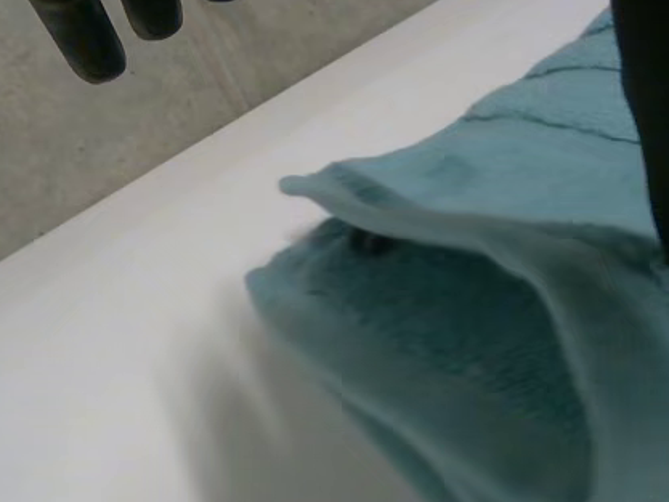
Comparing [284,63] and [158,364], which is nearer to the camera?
[158,364]

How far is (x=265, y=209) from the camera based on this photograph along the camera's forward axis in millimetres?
388

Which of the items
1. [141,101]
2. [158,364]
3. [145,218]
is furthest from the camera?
[141,101]

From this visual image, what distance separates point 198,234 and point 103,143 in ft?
0.802

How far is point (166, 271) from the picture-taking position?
373mm

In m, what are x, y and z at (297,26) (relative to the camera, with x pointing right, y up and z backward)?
(-0.038, 0.231, -0.637)

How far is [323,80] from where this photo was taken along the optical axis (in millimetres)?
605

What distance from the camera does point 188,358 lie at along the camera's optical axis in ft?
0.915

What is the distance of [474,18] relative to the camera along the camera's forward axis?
0.553 metres

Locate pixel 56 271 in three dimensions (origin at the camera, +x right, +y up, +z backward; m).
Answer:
(-0.207, -0.015, -0.473)

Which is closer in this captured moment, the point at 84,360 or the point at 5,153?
the point at 84,360

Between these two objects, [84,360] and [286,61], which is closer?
[84,360]

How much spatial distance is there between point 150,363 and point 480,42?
0.347 meters

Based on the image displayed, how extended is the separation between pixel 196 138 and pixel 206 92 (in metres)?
0.047

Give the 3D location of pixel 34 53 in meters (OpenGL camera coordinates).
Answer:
(-0.263, 0.173, -0.544)

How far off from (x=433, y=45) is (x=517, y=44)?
11.2cm

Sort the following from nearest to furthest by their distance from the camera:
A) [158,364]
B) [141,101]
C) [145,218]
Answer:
1. [158,364]
2. [145,218]
3. [141,101]

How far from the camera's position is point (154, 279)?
369mm

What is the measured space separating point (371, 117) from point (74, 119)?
295 millimetres

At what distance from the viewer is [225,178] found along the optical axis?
0.476 metres

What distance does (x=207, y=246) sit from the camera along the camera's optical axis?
0.379 metres

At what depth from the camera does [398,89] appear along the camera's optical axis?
47.1cm

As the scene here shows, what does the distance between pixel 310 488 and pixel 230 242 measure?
200 millimetres
